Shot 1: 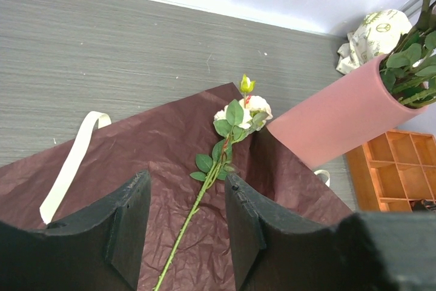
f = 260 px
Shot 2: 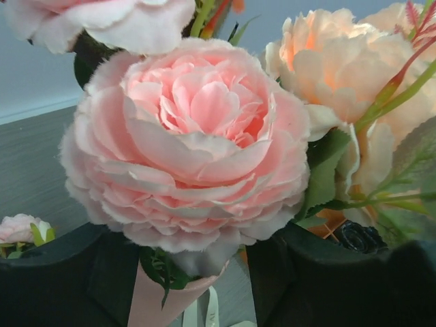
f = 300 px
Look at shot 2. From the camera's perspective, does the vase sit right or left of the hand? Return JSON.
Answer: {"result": "left"}
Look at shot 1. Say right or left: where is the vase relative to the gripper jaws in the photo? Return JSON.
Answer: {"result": "right"}
